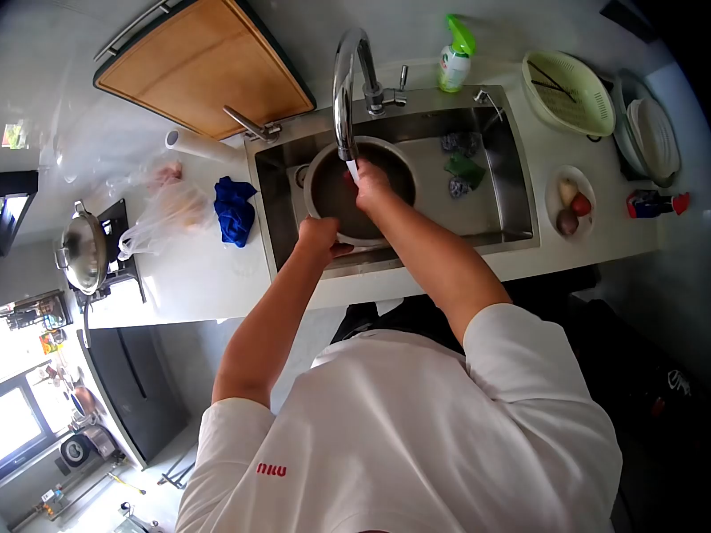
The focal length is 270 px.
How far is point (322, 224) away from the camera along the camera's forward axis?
481 millimetres

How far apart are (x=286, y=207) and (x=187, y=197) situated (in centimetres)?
34.9

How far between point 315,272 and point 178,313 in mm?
655

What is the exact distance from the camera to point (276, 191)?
90.0 centimetres

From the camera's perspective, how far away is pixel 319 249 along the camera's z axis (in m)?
0.448

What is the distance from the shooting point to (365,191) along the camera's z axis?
48.6cm

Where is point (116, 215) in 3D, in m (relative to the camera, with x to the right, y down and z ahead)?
(-0.931, -0.220, 0.755)

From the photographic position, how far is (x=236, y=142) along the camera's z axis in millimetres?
657

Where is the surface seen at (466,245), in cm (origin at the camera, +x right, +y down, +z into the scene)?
(16.3, -3.1, 37.6)

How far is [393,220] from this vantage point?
43.9cm

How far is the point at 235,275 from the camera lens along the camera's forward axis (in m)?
0.722

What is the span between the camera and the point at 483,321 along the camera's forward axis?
10.96 inches

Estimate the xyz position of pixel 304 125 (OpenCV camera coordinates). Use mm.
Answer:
(-129, -395, 679)

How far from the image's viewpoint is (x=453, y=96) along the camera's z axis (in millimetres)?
597
